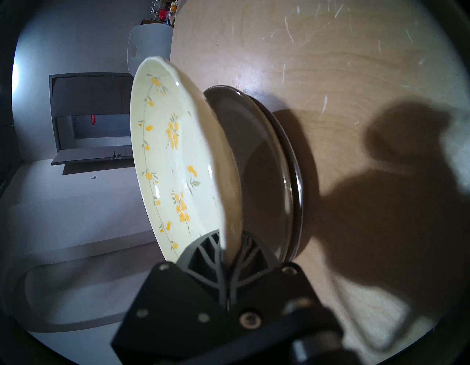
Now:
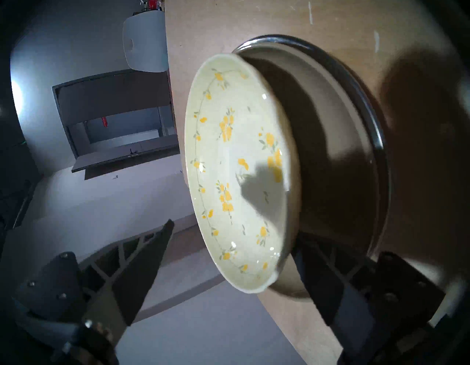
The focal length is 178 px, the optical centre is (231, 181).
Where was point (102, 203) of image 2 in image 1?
[76, 201]
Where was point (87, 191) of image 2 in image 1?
[64, 187]
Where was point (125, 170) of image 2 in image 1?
[105, 171]
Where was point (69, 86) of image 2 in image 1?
[66, 78]
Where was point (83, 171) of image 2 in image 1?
[62, 165]
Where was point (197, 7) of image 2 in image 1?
[201, 40]
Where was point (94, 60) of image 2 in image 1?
[95, 57]
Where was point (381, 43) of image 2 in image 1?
[327, 105]
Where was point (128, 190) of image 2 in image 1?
[105, 192]
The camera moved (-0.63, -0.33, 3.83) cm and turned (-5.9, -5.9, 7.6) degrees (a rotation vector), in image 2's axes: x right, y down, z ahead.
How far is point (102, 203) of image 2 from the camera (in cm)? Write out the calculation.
In image 1: (76, 201)
Lens distortion: too large to triangulate
Depth by eye ≈ 200.2 cm
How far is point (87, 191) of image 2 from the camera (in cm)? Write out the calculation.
In image 1: (64, 187)
Lens distortion: too large to triangulate
Depth by eye ≈ 249.9 cm
